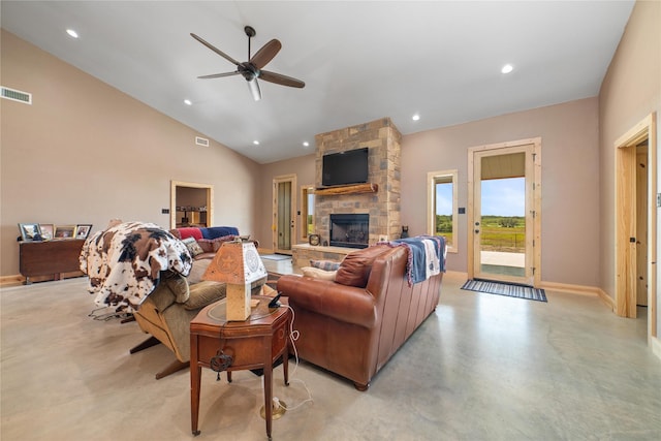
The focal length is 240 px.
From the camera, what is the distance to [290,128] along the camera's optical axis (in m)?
5.73

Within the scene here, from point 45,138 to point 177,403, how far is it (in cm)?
575

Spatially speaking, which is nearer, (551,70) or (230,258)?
(230,258)

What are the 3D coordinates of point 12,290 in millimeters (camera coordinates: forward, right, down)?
(3793, -4974, 1100)

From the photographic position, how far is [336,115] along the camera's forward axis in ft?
16.3

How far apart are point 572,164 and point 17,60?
30.7ft

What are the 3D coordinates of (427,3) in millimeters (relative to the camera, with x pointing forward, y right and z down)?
(2627, 1047, -2353)

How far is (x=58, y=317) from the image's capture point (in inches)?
111

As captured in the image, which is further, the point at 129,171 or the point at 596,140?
the point at 129,171

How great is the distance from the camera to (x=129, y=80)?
486cm

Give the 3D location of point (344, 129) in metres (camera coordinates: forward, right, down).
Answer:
(5.46, 0.31, -2.05)

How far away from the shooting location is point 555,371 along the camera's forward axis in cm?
187

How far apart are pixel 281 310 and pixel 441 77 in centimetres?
398

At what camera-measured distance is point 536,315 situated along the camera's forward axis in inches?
115

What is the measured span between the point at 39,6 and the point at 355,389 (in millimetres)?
6467

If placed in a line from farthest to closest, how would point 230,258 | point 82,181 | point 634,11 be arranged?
point 82,181 > point 634,11 > point 230,258

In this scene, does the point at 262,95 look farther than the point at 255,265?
Yes

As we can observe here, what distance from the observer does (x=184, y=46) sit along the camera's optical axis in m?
3.77

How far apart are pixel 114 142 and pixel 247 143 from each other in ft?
9.43

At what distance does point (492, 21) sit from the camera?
274cm

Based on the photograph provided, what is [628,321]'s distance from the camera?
2.72 m

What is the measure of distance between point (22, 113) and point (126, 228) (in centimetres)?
511

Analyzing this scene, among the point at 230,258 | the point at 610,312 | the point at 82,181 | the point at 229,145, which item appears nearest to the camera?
the point at 230,258
